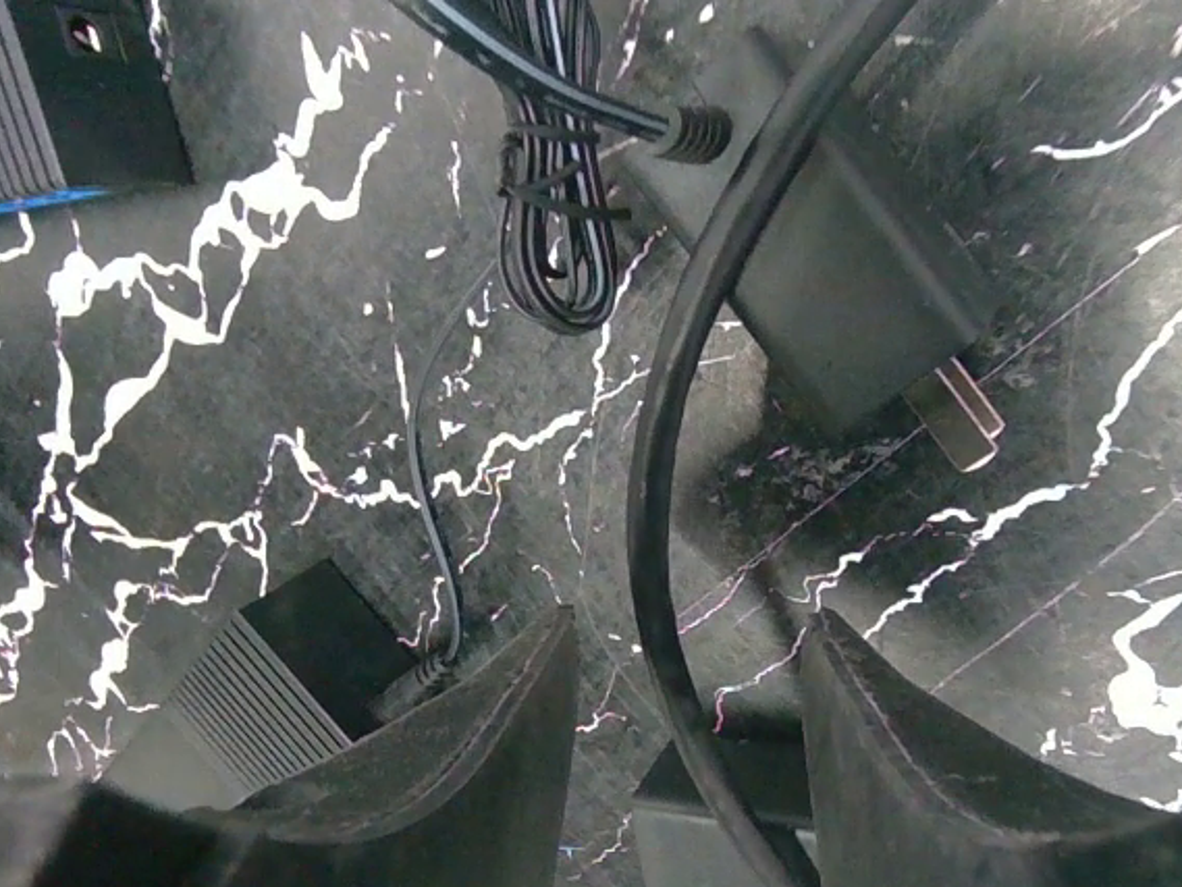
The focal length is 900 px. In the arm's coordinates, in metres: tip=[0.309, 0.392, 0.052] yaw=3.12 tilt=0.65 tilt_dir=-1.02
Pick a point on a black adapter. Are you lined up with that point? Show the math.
Black adapter: pixel (861, 300)
Where the gripper would land if lowered straight down: (718, 548)
Gap right in the image: about 0.033 m
Gap up in the image: about 0.053 m
Image right, in the arm's axes = (cos(yaw), sin(yaw)) = (cos(3.12), sin(3.12)) = (-1.000, 0.022)
Image up, in the arm's axes = (-sin(yaw), cos(yaw)) = (-0.022, -1.000)
Move = gap right * image right + gap up * image up = 0.033 * (-1.000, 0.022) + 0.053 * (-0.022, -1.000) = (-0.034, -0.052) m
New position = tip + move = (0.309, 0.392) + (-0.034, -0.052) = (0.275, 0.340) m
Distance to move = sqrt((-0.034)^2 + (-0.052)^2) = 0.062 m
Lined up (within 0.02 m)? 0.062 >= 0.02, so no
